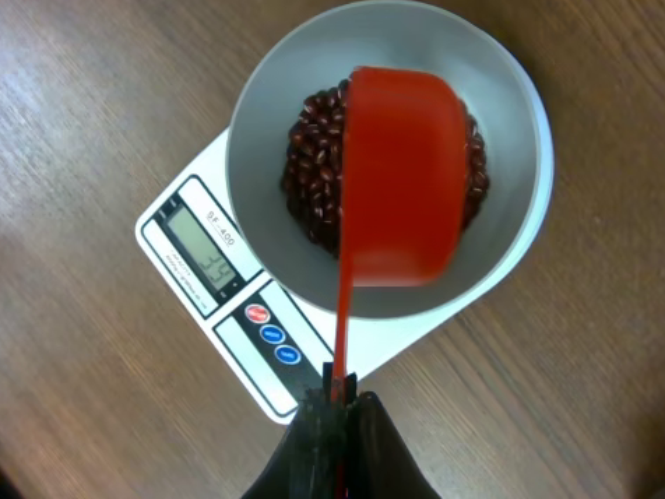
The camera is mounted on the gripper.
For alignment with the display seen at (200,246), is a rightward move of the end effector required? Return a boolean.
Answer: false
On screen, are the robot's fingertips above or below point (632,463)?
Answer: above
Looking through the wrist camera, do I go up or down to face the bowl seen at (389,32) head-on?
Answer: up
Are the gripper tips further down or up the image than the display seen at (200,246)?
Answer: down
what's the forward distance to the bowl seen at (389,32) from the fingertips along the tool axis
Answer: about 5 inches
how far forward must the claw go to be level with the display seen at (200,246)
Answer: about 7 inches
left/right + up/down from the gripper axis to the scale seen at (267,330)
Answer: 2 inches to the left, then 3 inches down
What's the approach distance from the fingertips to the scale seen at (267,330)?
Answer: about 6 inches
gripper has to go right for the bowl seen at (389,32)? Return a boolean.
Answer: true
